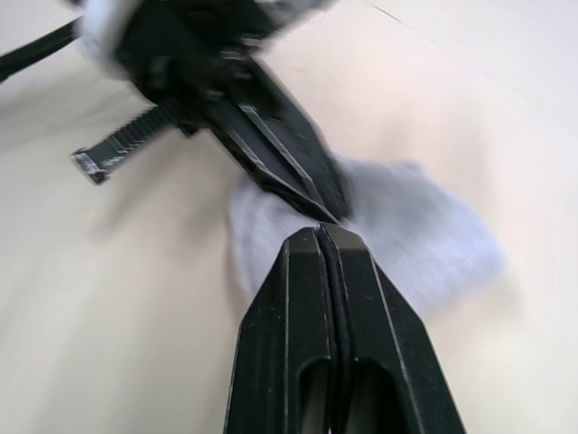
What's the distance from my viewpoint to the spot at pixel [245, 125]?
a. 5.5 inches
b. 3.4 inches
a
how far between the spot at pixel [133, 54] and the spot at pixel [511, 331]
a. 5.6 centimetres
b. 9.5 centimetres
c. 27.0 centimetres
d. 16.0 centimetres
d
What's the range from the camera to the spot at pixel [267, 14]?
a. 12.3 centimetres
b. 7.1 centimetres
a
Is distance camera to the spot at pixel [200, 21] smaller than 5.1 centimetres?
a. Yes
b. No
b
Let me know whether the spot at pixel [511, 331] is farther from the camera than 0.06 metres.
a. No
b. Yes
b
